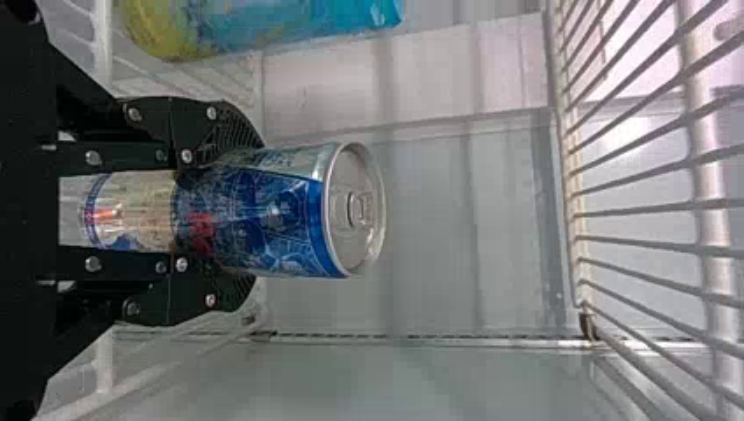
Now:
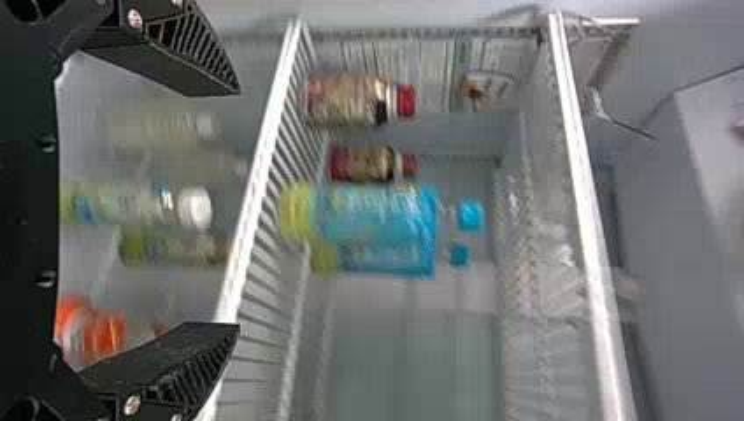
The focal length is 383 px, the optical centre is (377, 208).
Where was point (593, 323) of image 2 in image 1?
out of view
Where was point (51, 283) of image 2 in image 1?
on the gripper
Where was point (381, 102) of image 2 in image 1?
out of view
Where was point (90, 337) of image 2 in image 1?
out of view
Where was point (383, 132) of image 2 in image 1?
out of view
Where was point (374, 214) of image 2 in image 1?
out of view
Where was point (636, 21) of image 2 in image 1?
out of view
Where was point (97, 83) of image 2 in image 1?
out of view
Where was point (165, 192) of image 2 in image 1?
out of view
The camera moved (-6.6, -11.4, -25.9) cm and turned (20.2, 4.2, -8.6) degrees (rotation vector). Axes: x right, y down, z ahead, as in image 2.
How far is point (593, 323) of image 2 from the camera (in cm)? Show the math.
In image 1: out of view, so can't triangulate
Depth by eye ≈ 26.8 cm
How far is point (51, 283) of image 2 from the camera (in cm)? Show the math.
In image 1: it moves with the camera, so can't triangulate
Depth by eye ≈ 8.0 cm
